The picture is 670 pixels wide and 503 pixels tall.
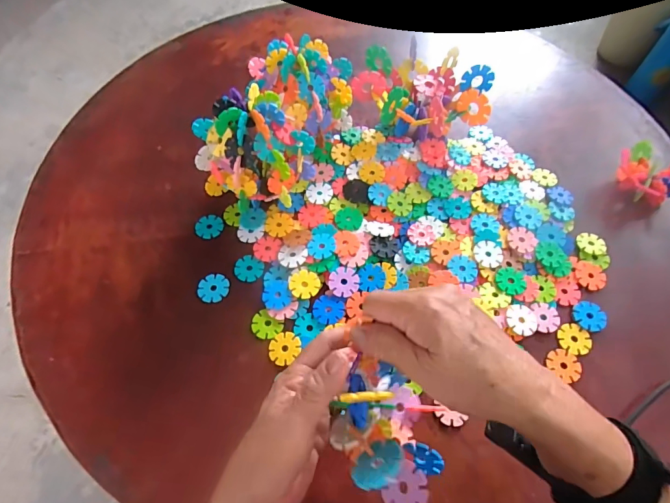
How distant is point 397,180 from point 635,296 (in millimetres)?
294

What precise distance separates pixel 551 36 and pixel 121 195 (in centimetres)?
154.1

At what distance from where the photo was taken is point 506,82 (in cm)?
59.0

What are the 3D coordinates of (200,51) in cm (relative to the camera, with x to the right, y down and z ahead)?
(-20.4, -30.4, 62.2)

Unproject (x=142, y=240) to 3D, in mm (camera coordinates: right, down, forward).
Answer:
(-214, -12, 457)

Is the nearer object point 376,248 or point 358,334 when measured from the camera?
point 358,334

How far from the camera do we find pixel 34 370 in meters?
0.39

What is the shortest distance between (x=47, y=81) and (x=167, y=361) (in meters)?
1.33

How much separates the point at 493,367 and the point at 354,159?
0.34 meters

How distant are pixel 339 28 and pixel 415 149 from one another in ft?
0.95

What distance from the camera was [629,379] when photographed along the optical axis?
1.383 feet

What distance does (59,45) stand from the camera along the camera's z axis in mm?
1394

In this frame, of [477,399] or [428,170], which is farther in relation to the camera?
[428,170]

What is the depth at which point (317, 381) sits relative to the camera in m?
0.25

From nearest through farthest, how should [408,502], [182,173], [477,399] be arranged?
[477,399]
[408,502]
[182,173]

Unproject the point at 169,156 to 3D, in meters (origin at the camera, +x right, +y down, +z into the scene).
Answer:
(-0.215, -0.123, 0.531)

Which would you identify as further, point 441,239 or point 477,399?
point 441,239

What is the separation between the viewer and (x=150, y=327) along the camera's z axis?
0.41 meters

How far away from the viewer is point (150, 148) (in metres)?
0.53

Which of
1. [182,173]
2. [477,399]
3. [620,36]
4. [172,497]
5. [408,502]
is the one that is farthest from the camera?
[620,36]

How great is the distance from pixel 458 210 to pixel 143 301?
0.36m

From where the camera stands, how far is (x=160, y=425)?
35.6 centimetres

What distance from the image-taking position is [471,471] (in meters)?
0.34
